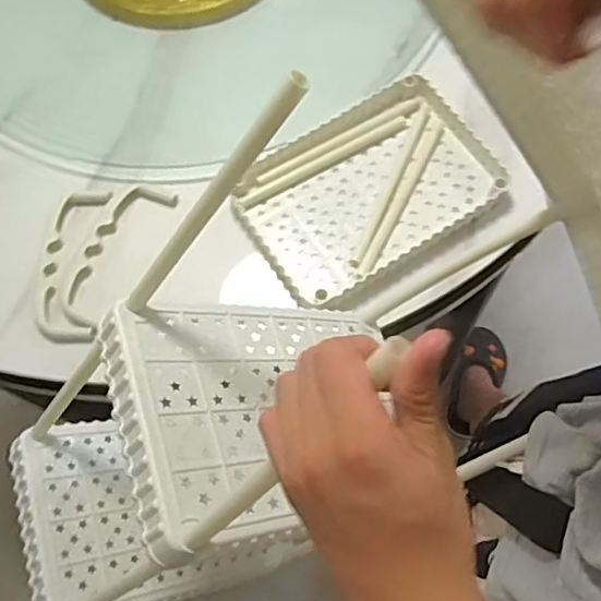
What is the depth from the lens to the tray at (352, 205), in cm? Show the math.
Edge pixels: (261, 254), (466, 127)
Physical size across the line of sight ≈ 28.6 cm
Size in pixels = √((466 - 261)² + (254 - 127)²) = 241 px
Focal length ≈ 630 px
Distance from the camera = focal length × physical size / size in pixels = 630 × 28.6 / 241 = 74.8 cm
